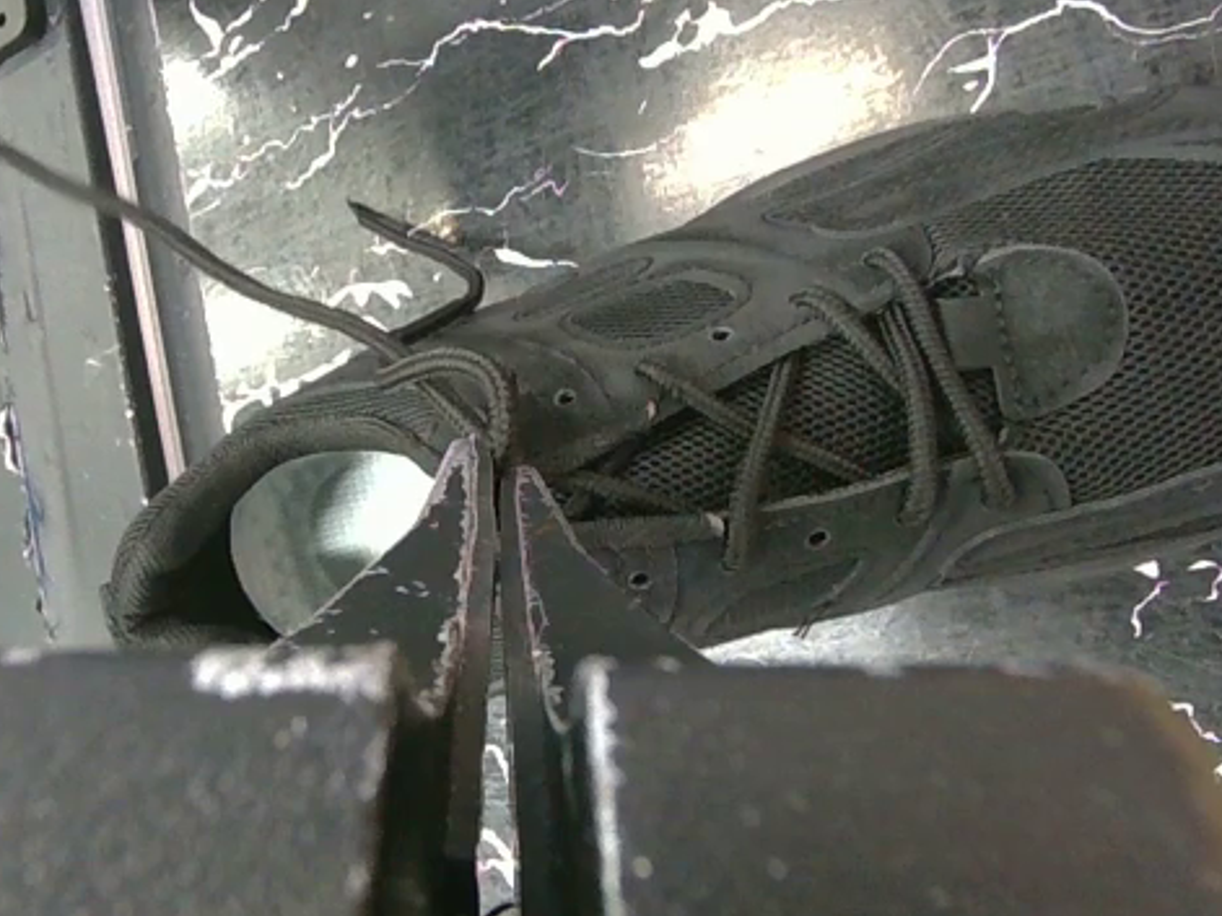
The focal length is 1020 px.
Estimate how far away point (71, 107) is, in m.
0.39
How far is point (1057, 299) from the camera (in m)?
0.17
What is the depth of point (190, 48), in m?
0.36
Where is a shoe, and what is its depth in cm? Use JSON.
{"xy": [1010, 343], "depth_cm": 17.3}
